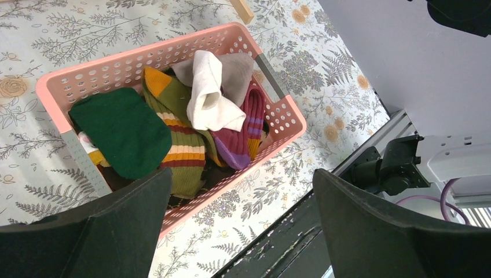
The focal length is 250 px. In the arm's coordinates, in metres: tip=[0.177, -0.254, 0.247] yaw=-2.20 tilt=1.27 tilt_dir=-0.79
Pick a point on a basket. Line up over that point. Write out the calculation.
Basket: pixel (145, 58)
Spot straight below the gripper: (169, 208)
Offset right in the image ≈ -0.066 m
Offset up in the image ≈ 0.184 m
Image right, in the arm's axes = (cos(yaw), sin(yaw)) = (cos(-2.20), sin(-2.20)) = (-0.589, -0.808)
Image up, in the arm's axes = (-sin(yaw), cos(yaw)) = (0.808, -0.589)
Move = offset right * image right + offset up * image up = -0.066 * (-0.589, -0.808) + 0.184 * (0.808, -0.589) = (0.188, -0.055) m
Goal = tip + move = (0.177, -0.254) + (0.188, -0.055) = (0.365, -0.309) m
Length of the move = sqrt(0.188^2 + (-0.055)^2) = 0.196 m
Lined up before moving (within 0.02 m)? 0.196 >= 0.02, so no
